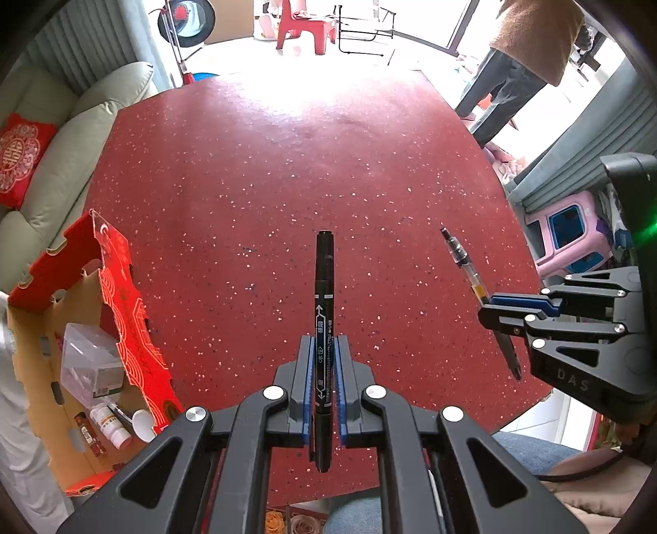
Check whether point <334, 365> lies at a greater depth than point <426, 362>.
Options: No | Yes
No
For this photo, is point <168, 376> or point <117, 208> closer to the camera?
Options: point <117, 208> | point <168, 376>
point <168, 376>
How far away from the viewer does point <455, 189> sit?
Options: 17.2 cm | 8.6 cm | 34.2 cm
34.2 cm
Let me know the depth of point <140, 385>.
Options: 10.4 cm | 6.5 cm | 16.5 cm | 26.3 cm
16.5 cm
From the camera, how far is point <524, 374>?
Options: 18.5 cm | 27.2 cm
27.2 cm
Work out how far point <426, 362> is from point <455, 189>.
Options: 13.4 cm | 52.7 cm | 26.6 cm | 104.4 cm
26.6 cm
